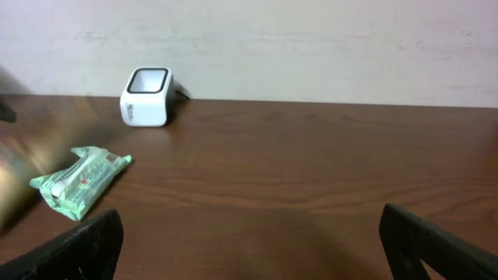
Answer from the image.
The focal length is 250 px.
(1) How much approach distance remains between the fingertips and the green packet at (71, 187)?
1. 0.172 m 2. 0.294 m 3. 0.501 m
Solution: 1
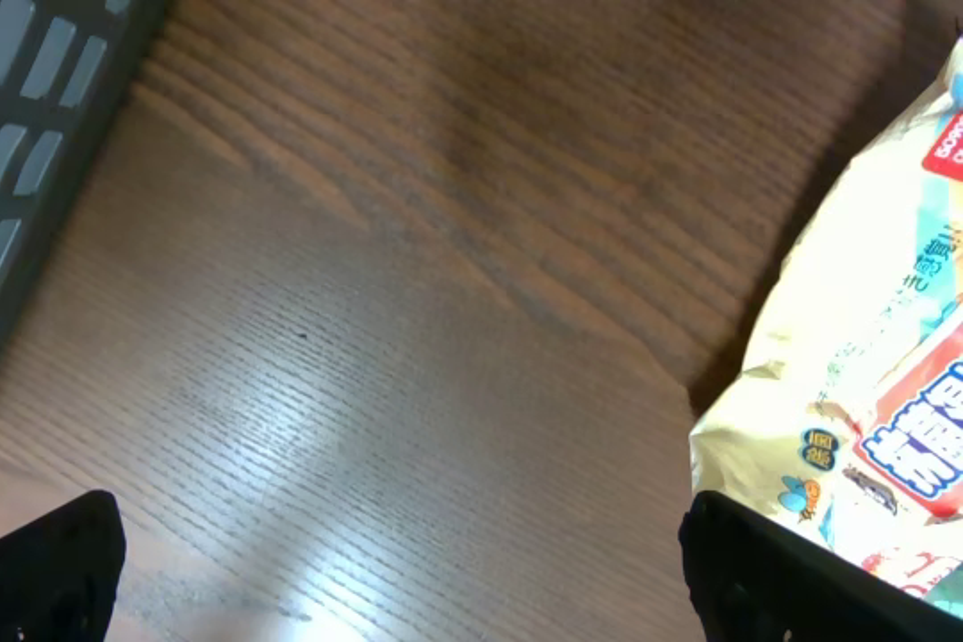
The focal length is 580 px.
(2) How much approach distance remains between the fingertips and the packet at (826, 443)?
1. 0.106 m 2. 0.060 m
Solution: 1
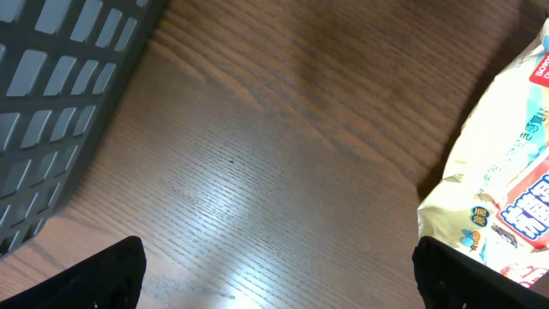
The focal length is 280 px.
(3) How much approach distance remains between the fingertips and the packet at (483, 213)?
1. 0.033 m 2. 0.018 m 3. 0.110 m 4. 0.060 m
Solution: 3
